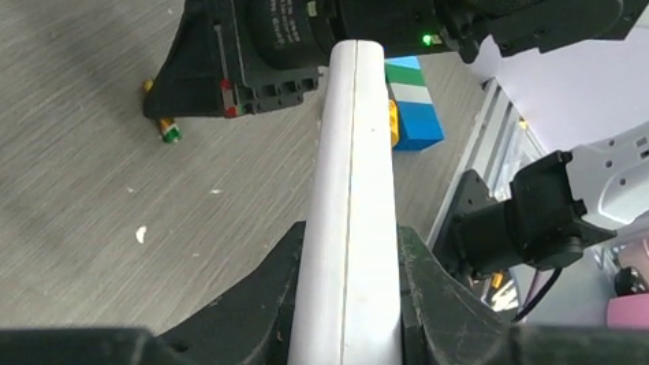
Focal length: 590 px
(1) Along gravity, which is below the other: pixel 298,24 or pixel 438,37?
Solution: pixel 298,24
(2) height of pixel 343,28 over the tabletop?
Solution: about 0.159 m
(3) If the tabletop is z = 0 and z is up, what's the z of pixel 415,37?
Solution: about 0.190 m
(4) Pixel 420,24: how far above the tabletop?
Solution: about 0.196 m
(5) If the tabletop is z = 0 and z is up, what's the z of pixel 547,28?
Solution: about 0.241 m
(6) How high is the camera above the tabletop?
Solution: about 0.312 m
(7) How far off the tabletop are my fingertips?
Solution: about 0.214 m
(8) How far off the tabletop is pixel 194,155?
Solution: about 0.000 m
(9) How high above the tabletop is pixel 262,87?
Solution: about 0.099 m
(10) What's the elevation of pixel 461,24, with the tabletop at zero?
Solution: about 0.210 m
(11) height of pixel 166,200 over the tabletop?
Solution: about 0.000 m
